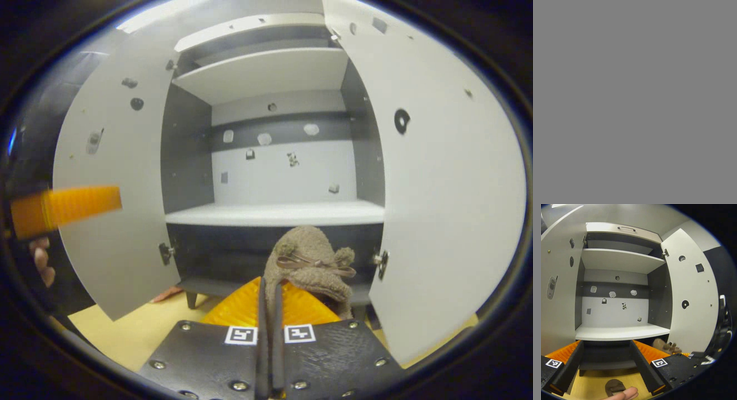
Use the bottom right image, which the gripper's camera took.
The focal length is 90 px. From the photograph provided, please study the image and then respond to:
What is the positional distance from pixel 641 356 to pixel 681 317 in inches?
13.32

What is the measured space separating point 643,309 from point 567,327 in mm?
541

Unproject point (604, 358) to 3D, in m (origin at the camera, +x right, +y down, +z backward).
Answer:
(-0.145, 0.334, -0.356)

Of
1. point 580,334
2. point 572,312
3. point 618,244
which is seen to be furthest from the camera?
point 618,244

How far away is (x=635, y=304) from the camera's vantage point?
65.0cm

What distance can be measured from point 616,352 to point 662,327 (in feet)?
1.04

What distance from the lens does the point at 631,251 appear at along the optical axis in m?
0.58

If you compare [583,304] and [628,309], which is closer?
[583,304]

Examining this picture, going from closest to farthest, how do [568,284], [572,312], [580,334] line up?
[568,284] → [572,312] → [580,334]

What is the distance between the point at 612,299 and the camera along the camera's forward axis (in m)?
0.57

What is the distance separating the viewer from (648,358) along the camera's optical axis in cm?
9.0

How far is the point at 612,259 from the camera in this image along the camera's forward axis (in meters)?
0.43

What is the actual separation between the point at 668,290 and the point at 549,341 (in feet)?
1.73

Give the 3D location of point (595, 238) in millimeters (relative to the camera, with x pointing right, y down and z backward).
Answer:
(-213, -443, -369)

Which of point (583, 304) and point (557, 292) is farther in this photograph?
point (583, 304)

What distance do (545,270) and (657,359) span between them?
0.21 m

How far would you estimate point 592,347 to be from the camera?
1.460 feet

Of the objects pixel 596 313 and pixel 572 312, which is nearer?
pixel 572 312

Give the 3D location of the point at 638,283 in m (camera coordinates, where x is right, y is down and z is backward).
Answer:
(0.000, -0.157, -0.665)

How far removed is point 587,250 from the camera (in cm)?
30.8

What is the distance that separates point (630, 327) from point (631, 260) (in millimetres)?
444

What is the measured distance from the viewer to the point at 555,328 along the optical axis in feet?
0.36

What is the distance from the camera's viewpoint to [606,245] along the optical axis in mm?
470
